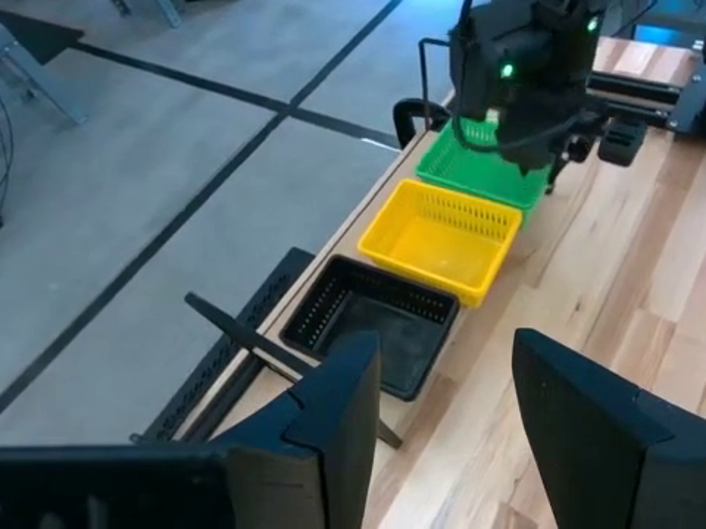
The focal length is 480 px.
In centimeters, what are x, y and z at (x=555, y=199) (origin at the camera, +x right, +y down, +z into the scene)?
(27.8, -9.0, 63.1)

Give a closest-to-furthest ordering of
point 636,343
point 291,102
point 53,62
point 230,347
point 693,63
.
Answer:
point 636,343
point 693,63
point 230,347
point 291,102
point 53,62

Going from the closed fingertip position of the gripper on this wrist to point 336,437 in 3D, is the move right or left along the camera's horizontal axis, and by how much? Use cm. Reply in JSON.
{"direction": "left", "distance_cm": 2.4}

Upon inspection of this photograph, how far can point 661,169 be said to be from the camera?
0.608 m

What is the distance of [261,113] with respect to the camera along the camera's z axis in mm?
2477

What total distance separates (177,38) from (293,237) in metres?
2.033

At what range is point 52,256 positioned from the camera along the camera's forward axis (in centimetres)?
226.7

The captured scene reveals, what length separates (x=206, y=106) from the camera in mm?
2640

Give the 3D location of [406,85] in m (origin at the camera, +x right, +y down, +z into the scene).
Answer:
(0.265, -0.869, 2.305)

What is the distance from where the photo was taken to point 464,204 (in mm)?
549

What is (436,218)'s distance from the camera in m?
0.594

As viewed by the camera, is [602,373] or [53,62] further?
[53,62]

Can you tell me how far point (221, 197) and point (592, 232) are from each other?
184.1 cm

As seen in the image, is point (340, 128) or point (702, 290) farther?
point (340, 128)

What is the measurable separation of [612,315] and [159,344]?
164.6cm

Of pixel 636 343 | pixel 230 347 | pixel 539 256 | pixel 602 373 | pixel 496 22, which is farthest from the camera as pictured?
pixel 230 347

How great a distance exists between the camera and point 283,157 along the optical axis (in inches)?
87.87

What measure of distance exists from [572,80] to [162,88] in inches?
114.97

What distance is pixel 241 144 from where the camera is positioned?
2.363m

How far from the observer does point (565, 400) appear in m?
0.075

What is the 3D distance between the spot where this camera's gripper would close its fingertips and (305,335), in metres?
0.423

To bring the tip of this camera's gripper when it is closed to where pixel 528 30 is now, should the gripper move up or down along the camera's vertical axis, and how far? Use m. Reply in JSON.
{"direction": "up", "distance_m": 0.201}

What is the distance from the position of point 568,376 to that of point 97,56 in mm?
3921

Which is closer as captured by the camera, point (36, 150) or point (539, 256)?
point (539, 256)

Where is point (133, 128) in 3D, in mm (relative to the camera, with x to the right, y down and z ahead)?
(-1178, -736, 2700)

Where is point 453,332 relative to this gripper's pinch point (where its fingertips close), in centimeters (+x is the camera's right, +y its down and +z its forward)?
(10.0, 6.2, 45.6)

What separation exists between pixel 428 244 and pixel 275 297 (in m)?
0.504
